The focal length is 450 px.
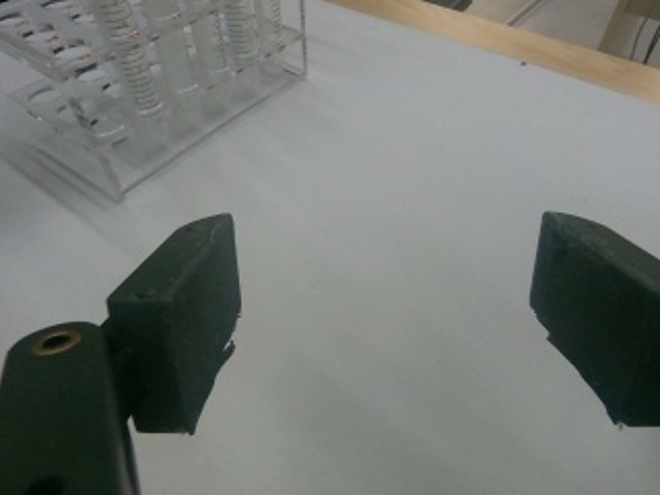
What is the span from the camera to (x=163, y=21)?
21.6cm

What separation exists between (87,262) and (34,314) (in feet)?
0.099

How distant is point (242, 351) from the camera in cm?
18.0

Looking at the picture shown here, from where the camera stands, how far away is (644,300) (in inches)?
2.75

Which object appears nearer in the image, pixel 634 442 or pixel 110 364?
pixel 110 364

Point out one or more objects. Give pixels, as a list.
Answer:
- clear rack (124, 93)

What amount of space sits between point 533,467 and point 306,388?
0.276ft

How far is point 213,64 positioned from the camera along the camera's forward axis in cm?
25.5

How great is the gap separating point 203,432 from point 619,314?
0.139 metres

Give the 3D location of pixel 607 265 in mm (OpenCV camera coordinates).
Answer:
(50, 3, 78)

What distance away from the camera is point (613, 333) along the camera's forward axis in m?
0.077

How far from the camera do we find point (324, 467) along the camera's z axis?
0.497 feet

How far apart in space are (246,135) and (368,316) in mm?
143

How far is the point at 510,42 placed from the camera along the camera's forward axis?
0.385 m

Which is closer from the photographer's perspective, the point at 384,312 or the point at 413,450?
the point at 413,450

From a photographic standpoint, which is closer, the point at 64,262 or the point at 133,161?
the point at 64,262

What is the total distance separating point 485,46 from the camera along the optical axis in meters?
0.382

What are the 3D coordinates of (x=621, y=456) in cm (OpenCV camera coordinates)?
(10.2, 7.3, 15.0)
